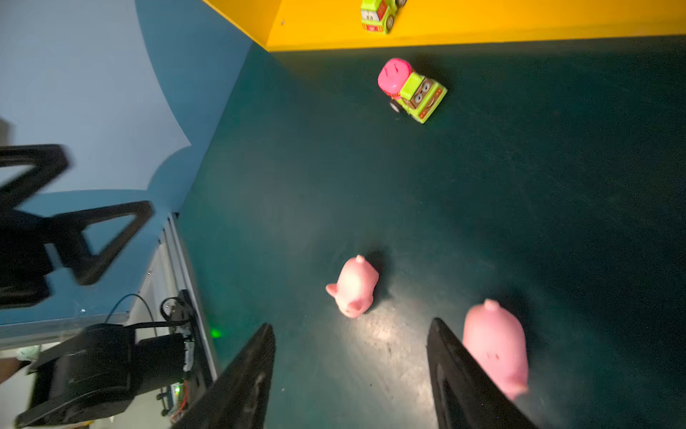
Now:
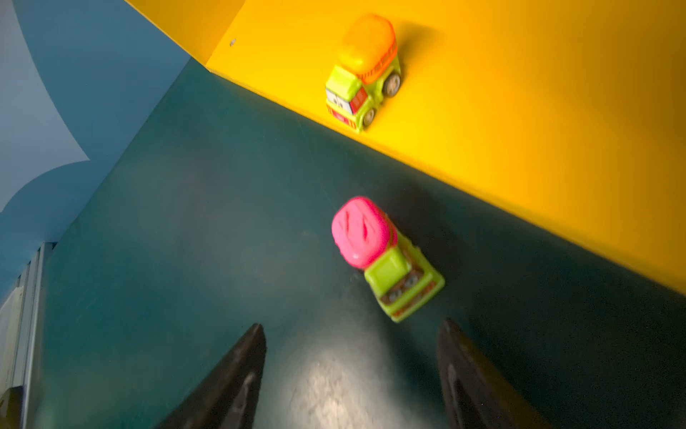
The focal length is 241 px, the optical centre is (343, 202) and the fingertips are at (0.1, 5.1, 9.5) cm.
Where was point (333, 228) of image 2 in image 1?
[379, 80]
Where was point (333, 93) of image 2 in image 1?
[366, 10]
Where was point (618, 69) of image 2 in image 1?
out of view
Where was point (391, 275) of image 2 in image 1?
[414, 85]
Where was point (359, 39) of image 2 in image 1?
out of view
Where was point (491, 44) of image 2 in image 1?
out of view
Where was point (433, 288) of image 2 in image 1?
[441, 93]
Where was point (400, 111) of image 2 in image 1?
[411, 12]
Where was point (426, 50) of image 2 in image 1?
out of view
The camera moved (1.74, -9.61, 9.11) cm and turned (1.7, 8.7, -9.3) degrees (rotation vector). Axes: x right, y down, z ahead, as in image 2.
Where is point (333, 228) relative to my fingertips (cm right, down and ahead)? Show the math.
Match in image 1: (379, 80)
Lens distortion: small, but non-square pixels can throw off triangulation
Depth by eye ≈ 10.7 cm
Right of the camera = (x − centre x) × depth ÷ focal length = (333 − 343) × 10.7 ÷ 241 = -0.4 cm
Down from the camera = (y − centre y) × depth ÷ focal length = (228 − 202) × 10.7 ÷ 241 = 1.2 cm
Offset = (right, down, depth) − fingertips = (-0.4, 1.2, 10.7) − (0.1, 5.1, 9.5) = (-0.5, -3.9, 1.2) cm
Would the fingertips close on that exact spot? no
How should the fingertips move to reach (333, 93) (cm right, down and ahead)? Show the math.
Match in image 1: (366, 10)
Lens distortion: small, but non-square pixels can throw off triangulation
Depth by eye ≈ 13.5 cm
Right of the camera ≈ -0.5 cm
Down from the camera ≈ -5.7 cm
Offset = (right, down, depth) − fingertips = (-0.5, -5.7, 13.5) − (0.1, 5.1, 9.5) = (-0.6, -10.8, 4.0) cm
Would the fingertips close on that exact spot? no
